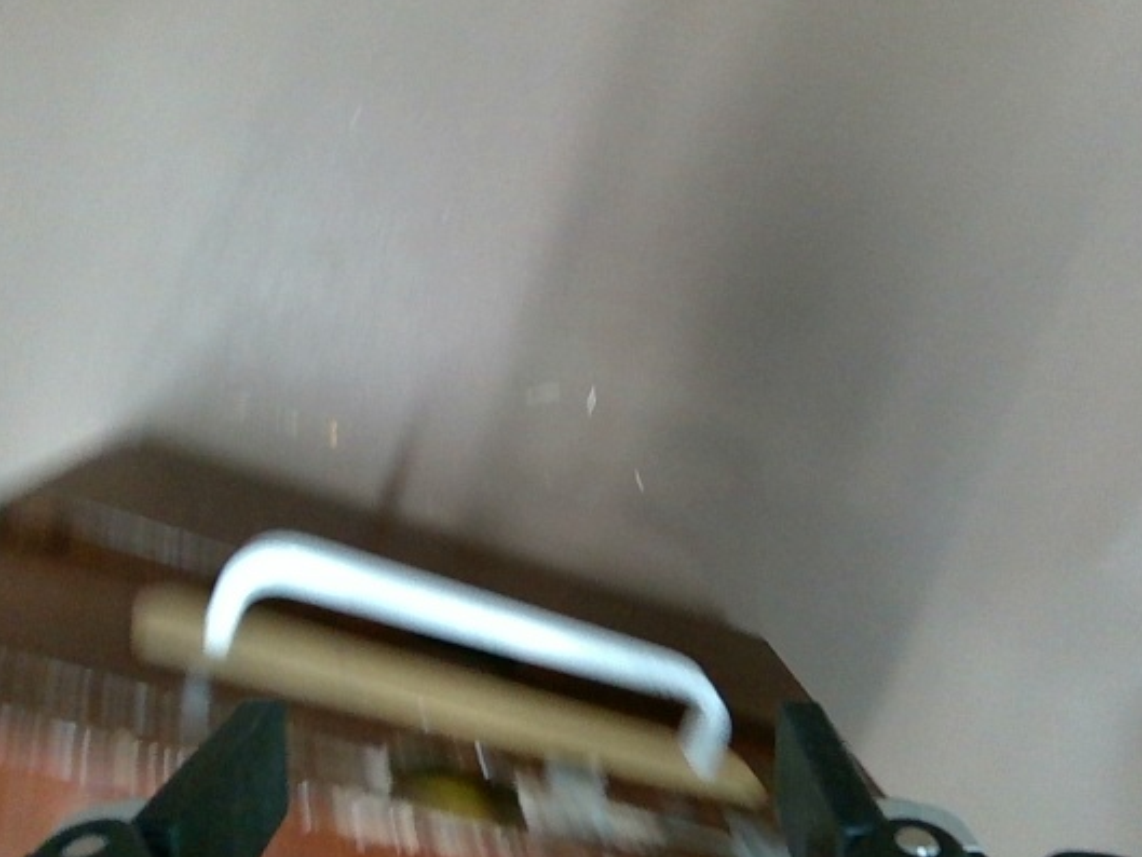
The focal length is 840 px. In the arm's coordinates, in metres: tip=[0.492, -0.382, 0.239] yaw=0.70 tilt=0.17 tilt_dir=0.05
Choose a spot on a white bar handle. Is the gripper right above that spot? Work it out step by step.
White bar handle: at (283, 564)
Where the gripper would land: (494, 441)
Offset right in the picture ≈ -0.065 m
Offset up in the picture ≈ 0.001 m
Picture right, in the arm's axes = (cos(yaw), sin(yaw)) = (cos(0.70), sin(0.70)) = (0.765, 0.644)
Picture up, in the arm's axes = (-sin(yaw), cos(yaw)) = (-0.644, 0.765)
Move = offset right × picture right + offset up × picture up = -0.065 × (0.765, 0.644) + 0.001 × (-0.644, 0.765) = (-0.050, -0.041) m
Goal = tip + move = (0.492, -0.382) + (-0.050, -0.041) = (0.442, -0.423) m
Distance to move = √((-0.050)² + (-0.041)²) = 0.065 m
Lined up (within 0.02 m)? 0.065 ≥ 0.02, so no
